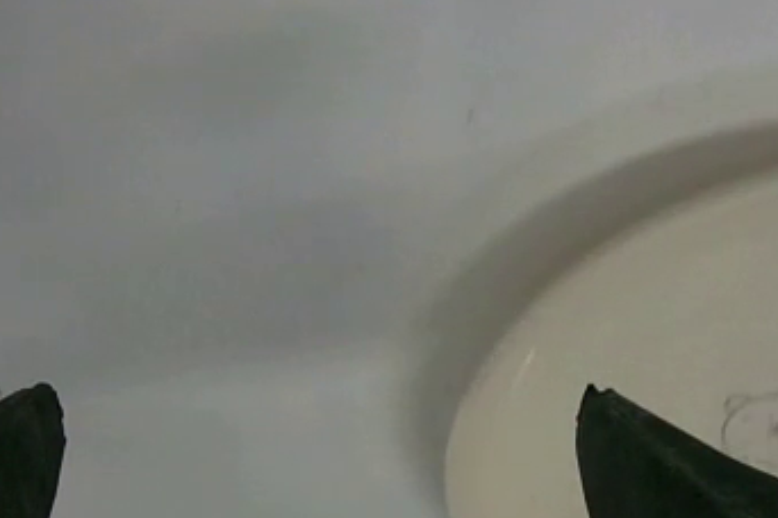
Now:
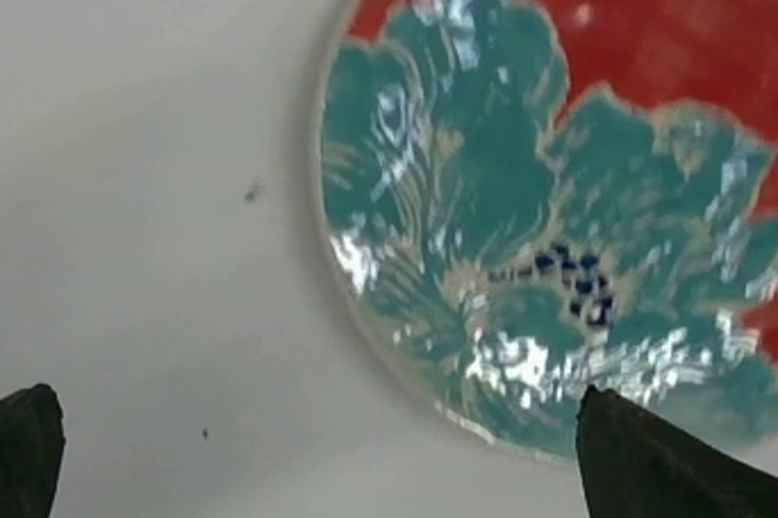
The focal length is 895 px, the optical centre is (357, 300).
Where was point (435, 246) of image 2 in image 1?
out of view
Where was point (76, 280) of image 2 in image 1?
out of view
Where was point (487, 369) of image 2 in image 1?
out of view
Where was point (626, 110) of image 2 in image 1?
out of view
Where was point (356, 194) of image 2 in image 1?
out of view
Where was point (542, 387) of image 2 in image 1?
out of view
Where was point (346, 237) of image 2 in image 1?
out of view
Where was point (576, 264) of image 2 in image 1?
out of view
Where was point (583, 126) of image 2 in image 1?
out of view
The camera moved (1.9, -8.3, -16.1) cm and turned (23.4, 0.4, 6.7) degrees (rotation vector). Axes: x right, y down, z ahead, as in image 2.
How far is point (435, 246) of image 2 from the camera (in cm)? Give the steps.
Match in image 1: out of view, so can't triangulate
Depth ~ 30.9 cm
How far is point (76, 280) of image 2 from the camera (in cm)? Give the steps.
Match in image 1: out of view, so can't triangulate
Depth ~ 33.3 cm
